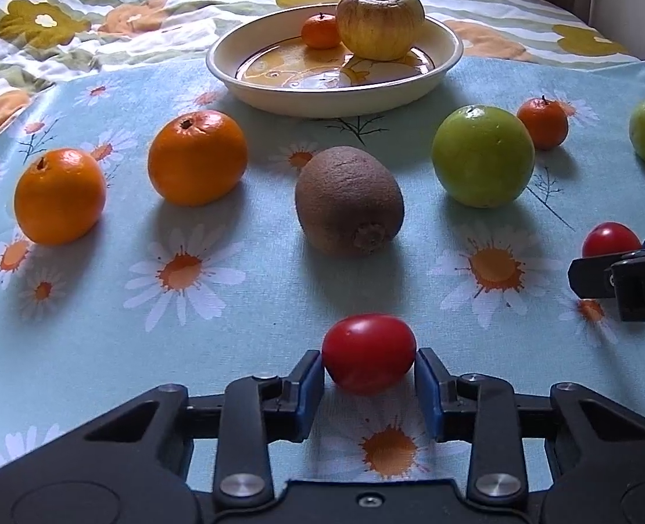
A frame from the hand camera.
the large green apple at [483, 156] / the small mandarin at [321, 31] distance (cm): 22.2
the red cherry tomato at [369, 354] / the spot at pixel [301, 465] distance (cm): 5.0
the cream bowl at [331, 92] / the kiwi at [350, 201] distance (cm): 9.5
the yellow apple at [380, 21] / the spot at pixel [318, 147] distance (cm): 12.0
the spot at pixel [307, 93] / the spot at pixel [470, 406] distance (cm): 20.7
